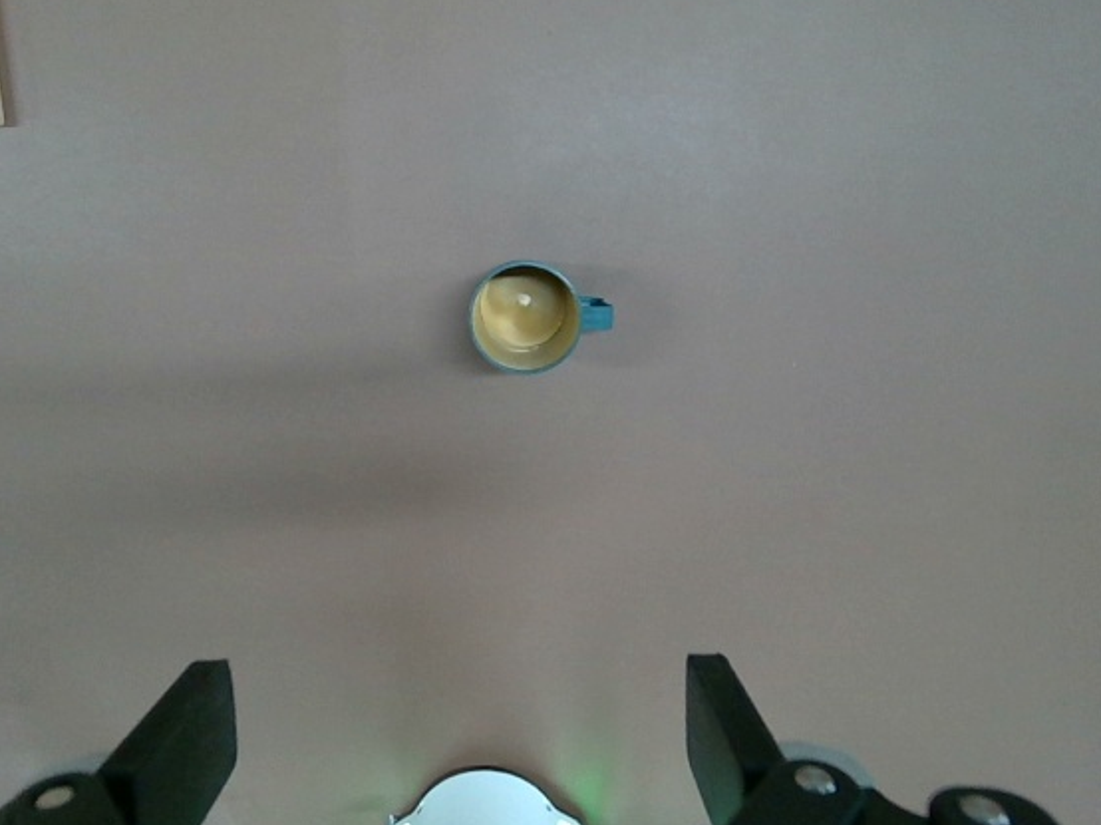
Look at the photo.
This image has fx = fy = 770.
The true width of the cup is 92 mm.
